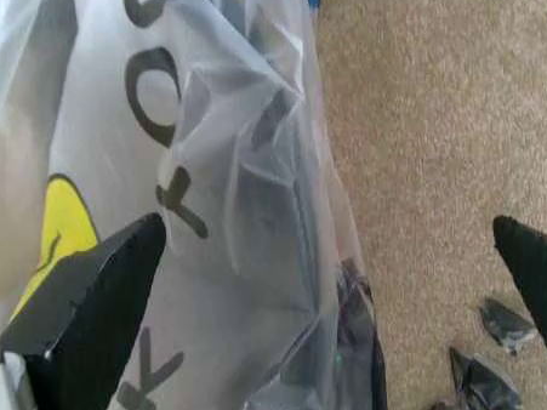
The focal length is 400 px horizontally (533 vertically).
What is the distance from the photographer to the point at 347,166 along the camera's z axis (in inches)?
14.93

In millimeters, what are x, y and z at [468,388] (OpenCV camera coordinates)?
(166, 117, 324)

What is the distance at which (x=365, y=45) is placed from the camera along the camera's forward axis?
1.271 ft

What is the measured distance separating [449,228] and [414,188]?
0.134 feet

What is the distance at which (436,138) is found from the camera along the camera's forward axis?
359 mm

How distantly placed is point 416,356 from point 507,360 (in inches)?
2.90

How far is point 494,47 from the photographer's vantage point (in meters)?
0.352

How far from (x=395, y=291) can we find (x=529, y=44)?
0.669 ft

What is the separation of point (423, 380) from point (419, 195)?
123 mm

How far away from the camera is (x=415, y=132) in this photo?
1.196 feet

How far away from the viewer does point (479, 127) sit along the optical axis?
34.9cm

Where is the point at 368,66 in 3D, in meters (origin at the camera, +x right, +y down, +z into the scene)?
(0.093, -0.102, 0.385)

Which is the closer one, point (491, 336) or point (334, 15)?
point (491, 336)

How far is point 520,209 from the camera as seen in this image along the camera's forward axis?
0.331m

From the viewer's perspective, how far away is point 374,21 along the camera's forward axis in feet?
1.270

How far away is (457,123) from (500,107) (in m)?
0.037

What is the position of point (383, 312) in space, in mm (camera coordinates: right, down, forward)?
(101, 74, 354)

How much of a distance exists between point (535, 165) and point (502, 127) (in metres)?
0.036

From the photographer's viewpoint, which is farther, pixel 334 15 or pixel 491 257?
pixel 334 15

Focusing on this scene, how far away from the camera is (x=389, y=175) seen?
1.204ft
